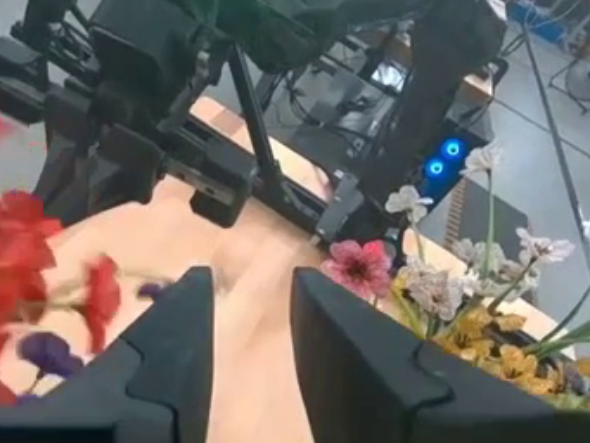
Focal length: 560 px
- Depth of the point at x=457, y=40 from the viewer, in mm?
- Roughly 553 millimeters.
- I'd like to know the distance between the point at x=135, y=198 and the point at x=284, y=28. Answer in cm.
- Roughly 15.5 centimeters.
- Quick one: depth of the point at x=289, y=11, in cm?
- Roughly 38.3 centimeters.
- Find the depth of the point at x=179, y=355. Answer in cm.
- Roughly 6.9 centimeters.
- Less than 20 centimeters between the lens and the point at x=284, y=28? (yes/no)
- No.
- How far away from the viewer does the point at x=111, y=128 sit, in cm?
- Roughly 31.3 centimeters.
